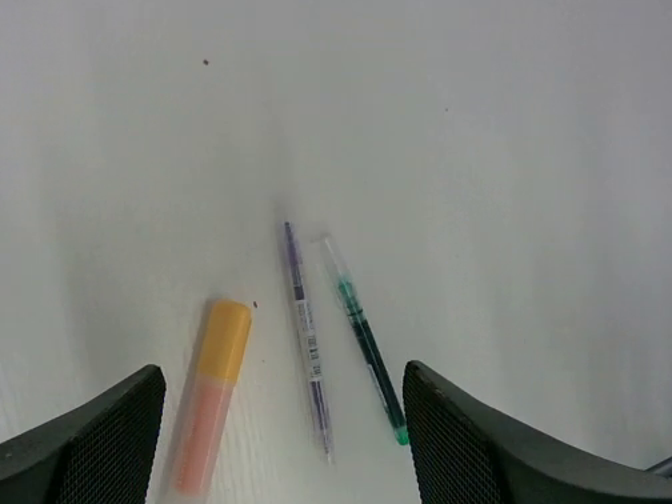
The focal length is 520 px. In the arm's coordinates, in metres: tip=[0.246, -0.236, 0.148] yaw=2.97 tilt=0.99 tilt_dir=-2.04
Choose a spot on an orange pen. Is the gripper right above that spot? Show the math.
Orange pen: at (228, 326)
Going straight down, the gripper lands at: (173, 356)
Gap right in the picture ~ 0.026 m
Gap up in the picture ~ 0.017 m
Picture right, in the arm's axes = (cos(yaw), sin(yaw)) = (cos(2.97), sin(2.97)) = (-0.985, 0.171)
Picture up, in the arm's axes = (-sin(yaw), cos(yaw)) = (-0.171, -0.985)
Move = gap right * picture right + gap up * picture up = 0.026 * (-0.985, 0.171) + 0.017 * (-0.171, -0.985) = (-0.029, -0.012) m
Target = tip + move = (0.246, -0.236) + (-0.029, -0.012) = (0.217, -0.248) m
Length of the move = sqrt((-0.029)**2 + (-0.012)**2) = 0.031 m
Lined up (within 0.02 m)? 0.031 >= 0.02, so no
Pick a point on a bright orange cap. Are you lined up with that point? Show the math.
Bright orange cap: at (222, 352)
Going straight down, the gripper lands at: (173, 356)
Gap right in the picture ~ 0.022 m
Gap up in the picture ~ 0.003 m
Picture right, in the arm's axes = (cos(yaw), sin(yaw)) = (cos(2.97), sin(2.97)) = (-0.985, 0.171)
Picture up, in the arm's axes = (-sin(yaw), cos(yaw)) = (-0.171, -0.985)
Move = gap right * picture right + gap up * picture up = 0.022 * (-0.985, 0.171) + 0.003 * (-0.171, -0.985) = (-0.022, 0.001) m
Target = tip + move = (0.246, -0.236) + (-0.022, 0.001) = (0.224, -0.235) m
Length of the move = sqrt((-0.022)**2 + 0.001**2) = 0.022 m
Lined up (within 0.02 m)? 0.022 >= 0.02, so no
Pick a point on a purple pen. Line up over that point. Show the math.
Purple pen: at (308, 347)
Going straight down, the gripper lands at: (173, 356)
Gap right in the picture ~ 0.078 m
Gap up in the picture ~ 0.004 m
Picture right, in the arm's axes = (cos(yaw), sin(yaw)) = (cos(2.97), sin(2.97)) = (-0.985, 0.171)
Picture up, in the arm's axes = (-sin(yaw), cos(yaw)) = (-0.171, -0.985)
Move = gap right * picture right + gap up * picture up = 0.078 * (-0.985, 0.171) + 0.004 * (-0.171, -0.985) = (-0.078, 0.009) m
Target = tip + move = (0.246, -0.236) + (-0.078, 0.009) = (0.168, -0.227) m
Length of the move = sqrt((-0.078)**2 + 0.009**2) = 0.079 m
Lined up before moving (within 0.02 m)? 0.079 >= 0.02, so no
